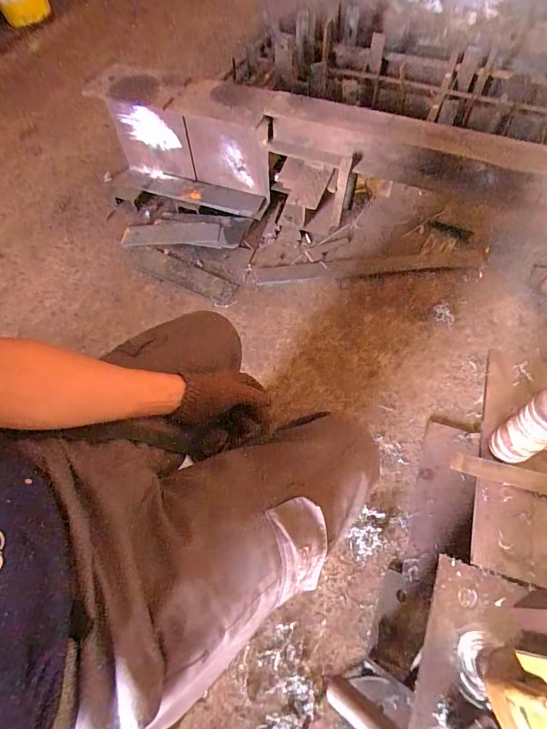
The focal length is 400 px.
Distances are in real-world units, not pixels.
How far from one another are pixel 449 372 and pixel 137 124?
1469 mm

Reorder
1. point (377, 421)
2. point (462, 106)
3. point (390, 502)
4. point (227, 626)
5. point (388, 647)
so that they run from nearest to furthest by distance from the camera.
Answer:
point (227, 626), point (388, 647), point (390, 502), point (377, 421), point (462, 106)

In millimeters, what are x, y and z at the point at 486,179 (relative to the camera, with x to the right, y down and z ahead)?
(699, -609, 1322)

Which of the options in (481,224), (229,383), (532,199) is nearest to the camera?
(229,383)

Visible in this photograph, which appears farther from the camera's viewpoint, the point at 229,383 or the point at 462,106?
the point at 462,106

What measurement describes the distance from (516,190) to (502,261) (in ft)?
1.07

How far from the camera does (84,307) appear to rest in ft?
4.91

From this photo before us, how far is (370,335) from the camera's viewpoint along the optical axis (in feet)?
4.46

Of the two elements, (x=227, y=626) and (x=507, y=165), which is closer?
(x=227, y=626)

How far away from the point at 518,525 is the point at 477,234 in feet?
4.05

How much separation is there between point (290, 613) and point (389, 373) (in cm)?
74.4

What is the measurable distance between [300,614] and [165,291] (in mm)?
1121

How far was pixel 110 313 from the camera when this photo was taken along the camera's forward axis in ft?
4.86

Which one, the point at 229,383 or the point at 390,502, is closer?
the point at 229,383

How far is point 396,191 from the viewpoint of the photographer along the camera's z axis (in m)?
1.57

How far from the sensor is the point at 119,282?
1.54 metres

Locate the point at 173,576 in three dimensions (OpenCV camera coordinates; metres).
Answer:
(-0.100, 0.212, 0.404)

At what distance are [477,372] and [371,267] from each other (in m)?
0.53

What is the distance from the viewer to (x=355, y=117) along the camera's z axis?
1.30 meters

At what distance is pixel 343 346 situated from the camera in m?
1.32

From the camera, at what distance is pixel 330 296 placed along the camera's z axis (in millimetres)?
1455

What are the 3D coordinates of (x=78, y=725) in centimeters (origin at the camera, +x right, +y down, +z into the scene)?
(-16.7, 31.0, 34.6)

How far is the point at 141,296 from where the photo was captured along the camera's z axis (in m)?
1.50
